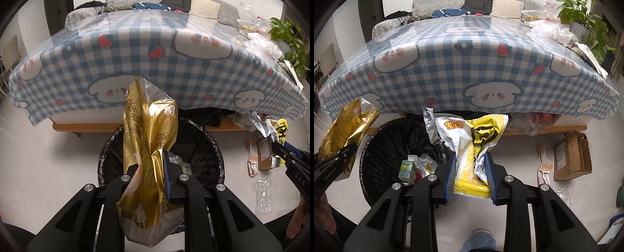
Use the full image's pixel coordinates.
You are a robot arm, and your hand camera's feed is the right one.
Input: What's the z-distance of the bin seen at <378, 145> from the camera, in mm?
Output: roughly 295 millimetres
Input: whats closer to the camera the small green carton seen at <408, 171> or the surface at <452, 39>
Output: the surface at <452, 39>
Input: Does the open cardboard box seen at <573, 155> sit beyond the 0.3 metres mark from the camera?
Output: yep
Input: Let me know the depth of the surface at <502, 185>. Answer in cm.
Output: roughly 7.0 centimetres
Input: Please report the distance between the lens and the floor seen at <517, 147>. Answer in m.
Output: roughly 0.556 metres
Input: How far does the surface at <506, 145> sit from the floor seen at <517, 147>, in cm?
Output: roughly 6.1 centimetres
